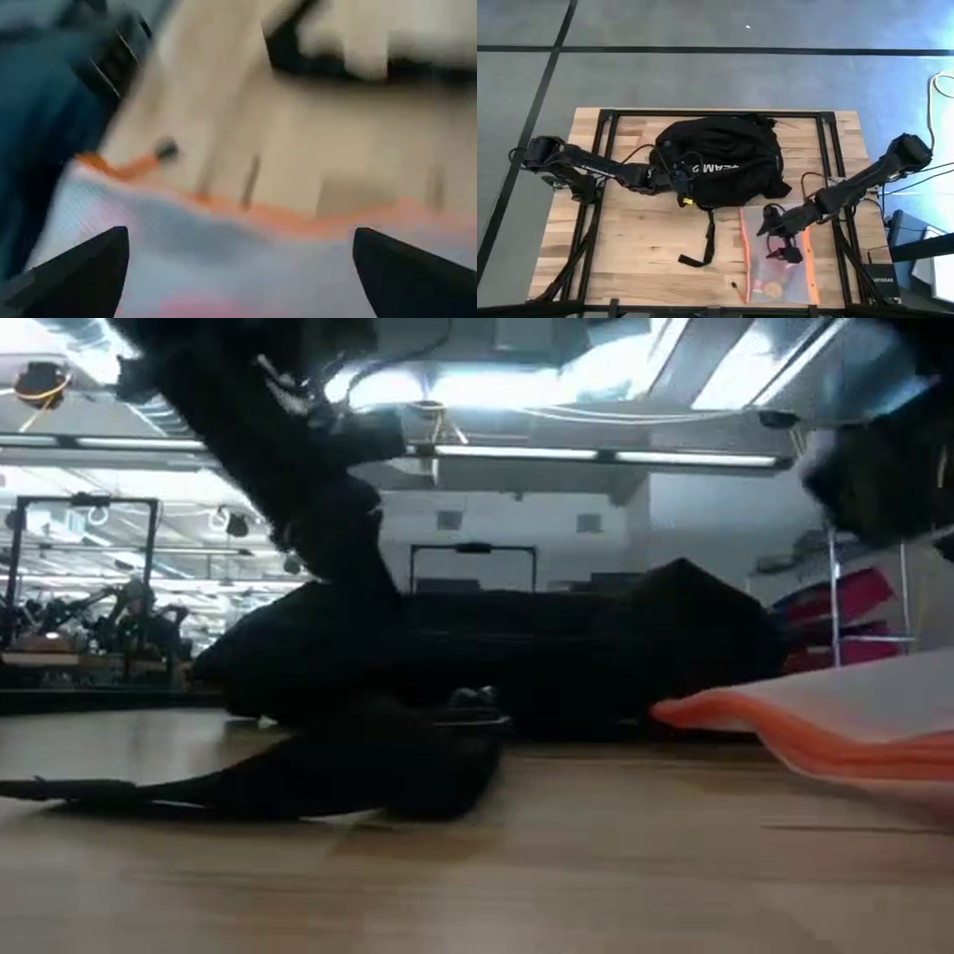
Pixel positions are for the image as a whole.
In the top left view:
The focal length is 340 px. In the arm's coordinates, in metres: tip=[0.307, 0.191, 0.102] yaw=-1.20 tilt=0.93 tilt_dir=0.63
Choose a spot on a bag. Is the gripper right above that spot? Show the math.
Bag: at (298, 280)
Going straight down, the gripper lands at: (292, 305)
Error right in the picture ≈ 0.005 m
Error up in the picture ≈ 0.014 m
Picture right, in the arm's axes = (cos(yaw), sin(yaw)) = (cos(-1.20), sin(-1.20)) = (0.362, -0.932)
Picture up, in the arm's axes = (-sin(yaw), cos(yaw)) = (0.932, 0.362)
Move = error right × picture right + error up × picture up = 0.005 × (0.362, -0.932) + 0.014 × (0.932, 0.362) = (0.015, 0.000) m
Target = tip + move = (0.307, 0.191) + (0.015, 0.000) = (0.322, 0.191) m
Distance to move = √(0.015² + 0.000²) = 0.015 m
Lined up (within 0.02 m)? 0.015 < 0.02, so yes
